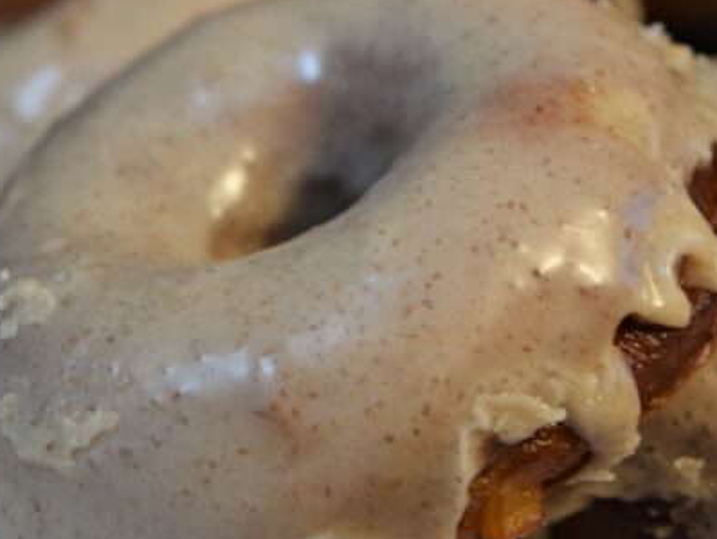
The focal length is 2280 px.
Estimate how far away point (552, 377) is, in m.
0.197
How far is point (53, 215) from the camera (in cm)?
22.0
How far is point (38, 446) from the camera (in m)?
0.202
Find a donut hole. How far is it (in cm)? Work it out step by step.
Location: (317, 154)
Opposite edges: (208, 253), (413, 65)
Size in the image = sqrt((413 - 208)**2 + (253 - 65)**2) = 278 px
True size ~ 2.8 cm
Depth = focal length * true size / size in the image = 2280 * 2.8 / 278 = 23.0 cm
